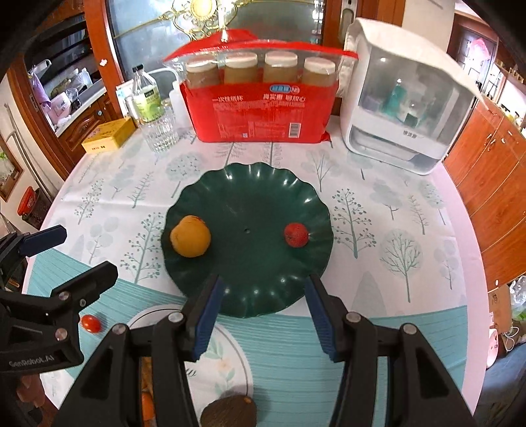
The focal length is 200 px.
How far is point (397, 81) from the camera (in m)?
0.227
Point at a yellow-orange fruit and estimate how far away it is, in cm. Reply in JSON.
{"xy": [191, 240], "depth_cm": 23.3}
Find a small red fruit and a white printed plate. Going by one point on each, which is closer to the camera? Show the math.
Small red fruit: pixel (296, 234), depth: about 25.7 cm
White printed plate: pixel (227, 358), depth: about 20.6 cm
Comparison: 20.6 < 25.7
Closer: white printed plate
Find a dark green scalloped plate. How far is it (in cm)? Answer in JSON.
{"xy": [250, 194], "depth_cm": 31.8}
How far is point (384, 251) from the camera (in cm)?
27.4
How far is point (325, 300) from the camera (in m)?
0.089
